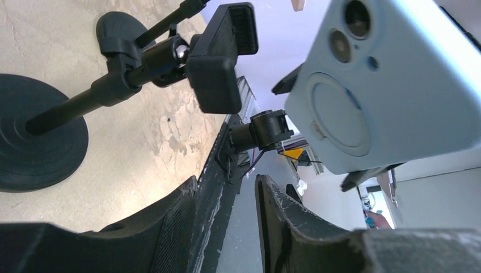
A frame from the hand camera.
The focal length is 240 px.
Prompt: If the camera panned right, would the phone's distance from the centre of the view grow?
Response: no

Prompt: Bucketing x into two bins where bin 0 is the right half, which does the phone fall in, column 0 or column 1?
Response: column 0

